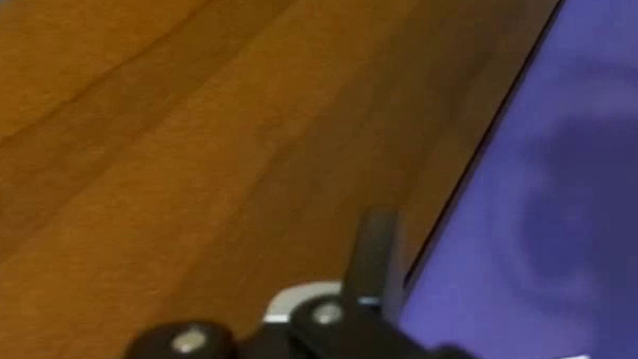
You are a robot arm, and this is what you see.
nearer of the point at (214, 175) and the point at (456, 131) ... the point at (214, 175)
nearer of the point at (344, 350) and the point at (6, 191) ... the point at (344, 350)
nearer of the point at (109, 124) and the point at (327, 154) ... the point at (109, 124)
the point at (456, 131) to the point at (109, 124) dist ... 41.9cm
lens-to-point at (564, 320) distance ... 55.0cm
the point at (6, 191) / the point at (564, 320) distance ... 38.2cm
